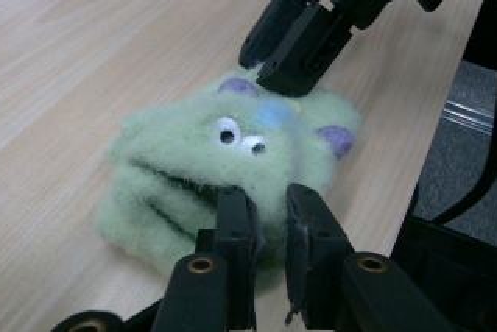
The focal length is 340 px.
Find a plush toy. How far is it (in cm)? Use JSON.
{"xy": [253, 139], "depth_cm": 10.0}
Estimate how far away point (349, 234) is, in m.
0.153
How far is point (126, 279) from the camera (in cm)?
14.0
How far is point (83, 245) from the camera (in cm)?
14.7
